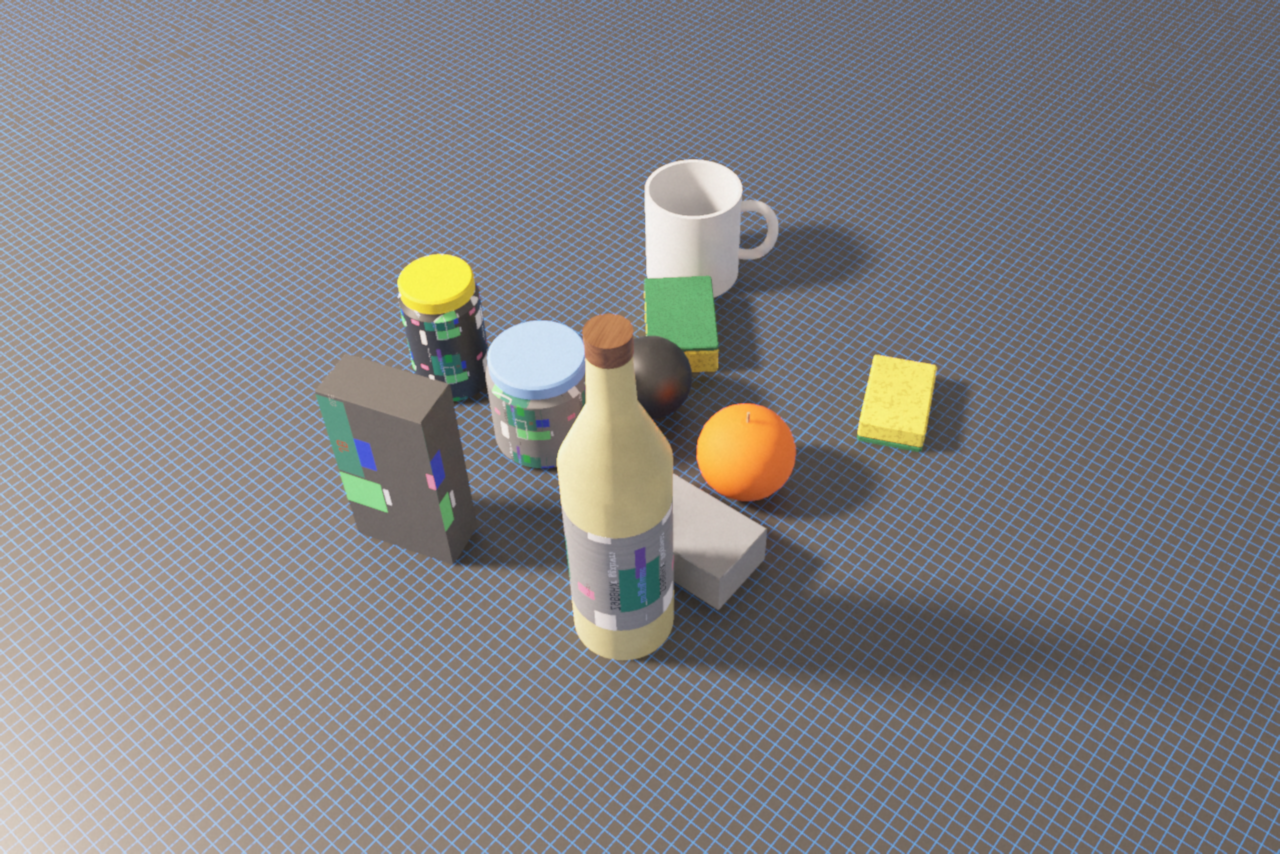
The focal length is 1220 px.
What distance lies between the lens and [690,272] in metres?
1.161

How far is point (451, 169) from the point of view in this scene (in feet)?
4.402

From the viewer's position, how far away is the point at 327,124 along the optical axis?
1.406 m

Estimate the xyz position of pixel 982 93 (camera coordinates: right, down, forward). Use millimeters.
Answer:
(397, -387, 1420)

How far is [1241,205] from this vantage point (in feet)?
4.163

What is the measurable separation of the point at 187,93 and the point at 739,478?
2.949ft

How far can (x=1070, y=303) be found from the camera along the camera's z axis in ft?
3.849

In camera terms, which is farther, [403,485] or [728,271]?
[728,271]

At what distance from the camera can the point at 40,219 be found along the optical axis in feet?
4.257

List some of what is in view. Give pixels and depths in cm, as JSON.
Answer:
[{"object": "sponge", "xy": [684, 317], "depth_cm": 112.3}, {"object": "jar", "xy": [445, 323], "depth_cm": 102.7}]

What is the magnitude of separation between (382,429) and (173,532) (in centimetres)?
25.2

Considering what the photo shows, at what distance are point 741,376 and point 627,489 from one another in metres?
0.364

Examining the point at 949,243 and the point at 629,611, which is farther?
the point at 949,243

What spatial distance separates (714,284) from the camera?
46.39 inches

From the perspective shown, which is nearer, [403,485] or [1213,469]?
[403,485]

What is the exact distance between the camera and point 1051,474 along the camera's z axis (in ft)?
3.380

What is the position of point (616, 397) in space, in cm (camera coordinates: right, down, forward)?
(-1.4, -1.8, 74.2)

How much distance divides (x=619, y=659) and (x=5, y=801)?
0.439 metres
